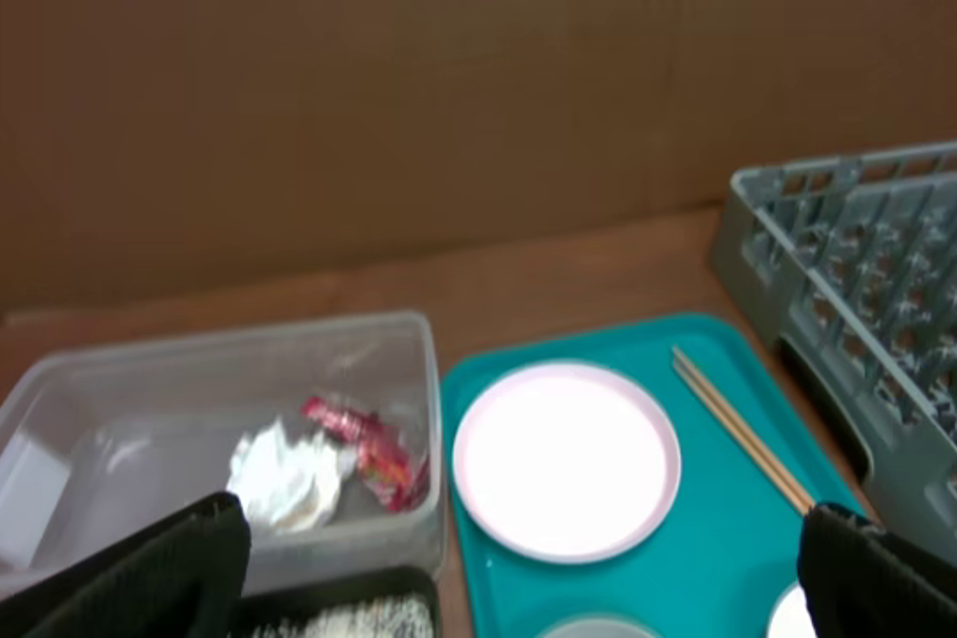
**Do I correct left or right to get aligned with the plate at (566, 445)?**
right

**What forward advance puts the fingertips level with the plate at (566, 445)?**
about 32.9 centimetres

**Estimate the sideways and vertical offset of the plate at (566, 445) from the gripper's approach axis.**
right 3.4 centimetres, down 24.3 centimetres

